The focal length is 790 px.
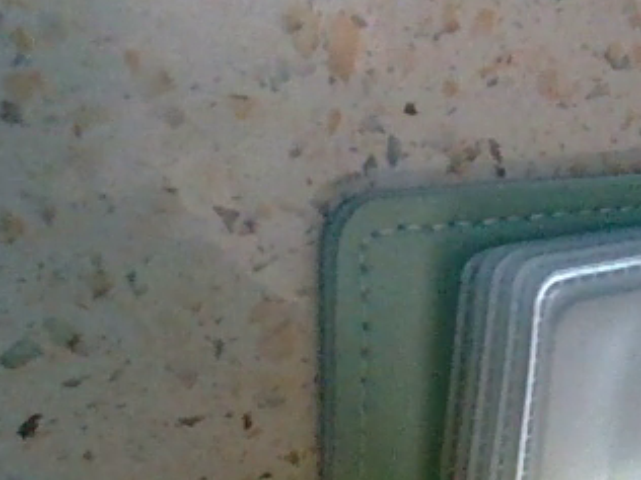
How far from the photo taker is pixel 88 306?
7.0 centimetres

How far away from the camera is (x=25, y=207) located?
66 mm

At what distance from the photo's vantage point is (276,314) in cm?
7.8

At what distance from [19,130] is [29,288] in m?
0.01

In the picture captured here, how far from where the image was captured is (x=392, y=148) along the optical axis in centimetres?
7.8

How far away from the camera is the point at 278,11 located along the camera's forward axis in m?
0.07

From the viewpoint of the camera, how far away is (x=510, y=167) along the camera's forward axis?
3.32 inches

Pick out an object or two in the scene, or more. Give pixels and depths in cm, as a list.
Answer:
- card holder (390,323): 8.0 cm

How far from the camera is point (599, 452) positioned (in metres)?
0.08

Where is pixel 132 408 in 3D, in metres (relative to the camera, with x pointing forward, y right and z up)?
(0.074, -0.018, -0.016)

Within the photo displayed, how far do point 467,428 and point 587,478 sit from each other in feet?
0.05

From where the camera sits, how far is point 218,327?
7.5 cm

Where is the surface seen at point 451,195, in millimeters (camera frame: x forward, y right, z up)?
(80, 13, 4)

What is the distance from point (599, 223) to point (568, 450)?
26mm

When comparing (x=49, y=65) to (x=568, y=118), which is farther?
(x=568, y=118)
